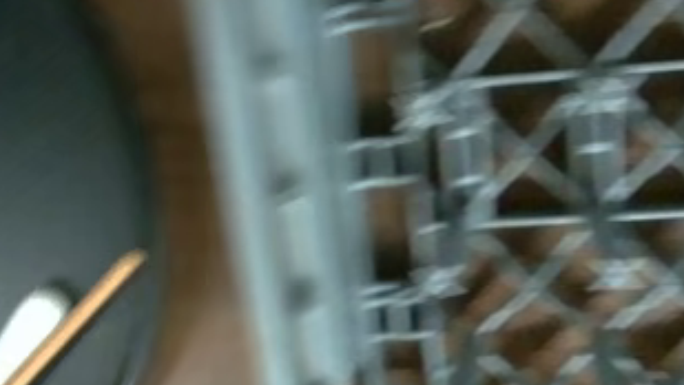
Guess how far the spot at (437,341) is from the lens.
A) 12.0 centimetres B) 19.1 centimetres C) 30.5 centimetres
C
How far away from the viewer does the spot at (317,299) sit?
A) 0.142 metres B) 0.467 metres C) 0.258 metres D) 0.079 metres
C
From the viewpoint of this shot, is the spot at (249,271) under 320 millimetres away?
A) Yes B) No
A
